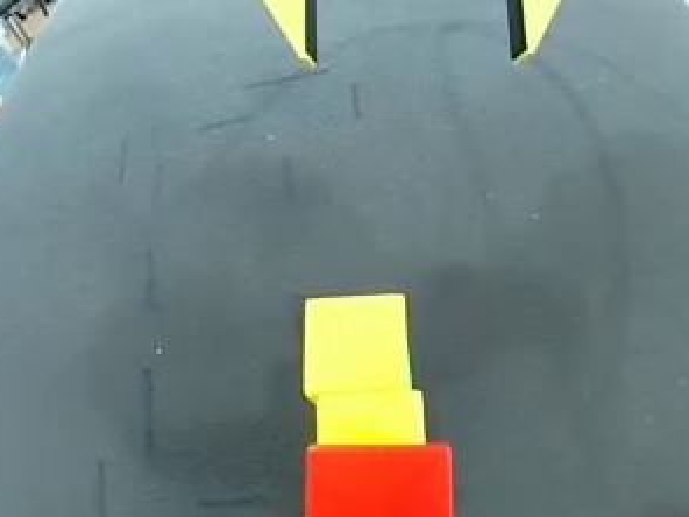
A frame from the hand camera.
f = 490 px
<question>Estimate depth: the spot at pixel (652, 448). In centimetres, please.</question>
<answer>Roughly 19.0 centimetres from the viewpoint.</answer>
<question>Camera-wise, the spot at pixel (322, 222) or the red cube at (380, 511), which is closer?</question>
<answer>The red cube at (380, 511) is closer.</answer>
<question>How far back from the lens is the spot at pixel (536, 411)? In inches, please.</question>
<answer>Looks like 8.2 inches.</answer>
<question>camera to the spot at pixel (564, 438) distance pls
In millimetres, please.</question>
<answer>200 millimetres from the camera.</answer>
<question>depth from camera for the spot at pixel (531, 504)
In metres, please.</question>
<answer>Somewhere near 0.188 metres.</answer>
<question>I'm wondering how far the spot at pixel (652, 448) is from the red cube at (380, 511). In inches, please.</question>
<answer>Looks like 6.8 inches.</answer>
